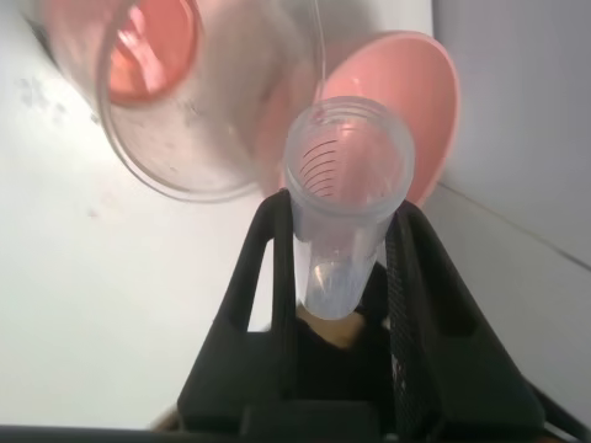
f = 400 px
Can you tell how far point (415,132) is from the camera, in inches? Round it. Looks like 12in.
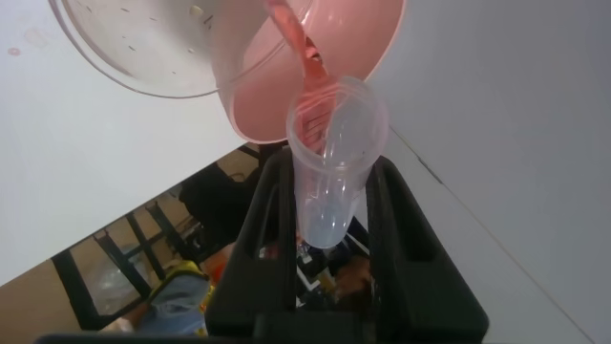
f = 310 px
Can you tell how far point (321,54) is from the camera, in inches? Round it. Looks like 11in.
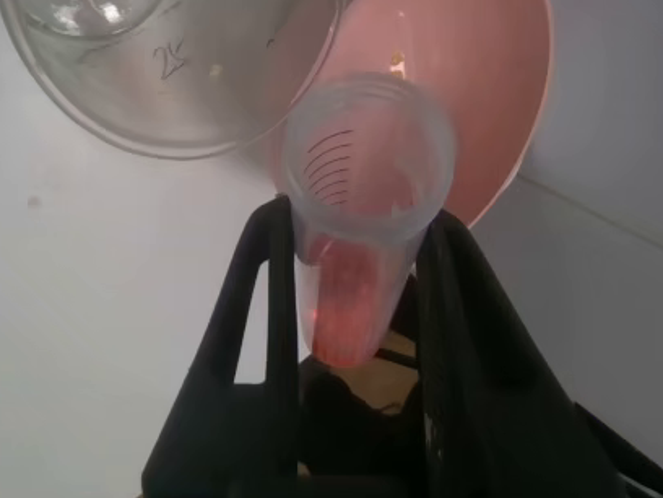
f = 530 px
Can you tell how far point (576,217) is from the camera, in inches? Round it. Looks like 17in.
